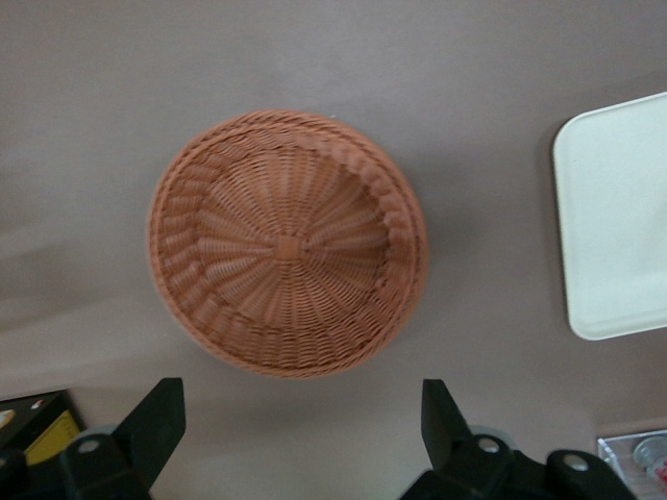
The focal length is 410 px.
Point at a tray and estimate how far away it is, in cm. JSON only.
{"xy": [614, 220], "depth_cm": 44.4}
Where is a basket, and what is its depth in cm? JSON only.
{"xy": [286, 245], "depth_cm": 46.0}
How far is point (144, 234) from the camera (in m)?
0.479
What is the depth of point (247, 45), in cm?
40.7
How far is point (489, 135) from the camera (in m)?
0.424
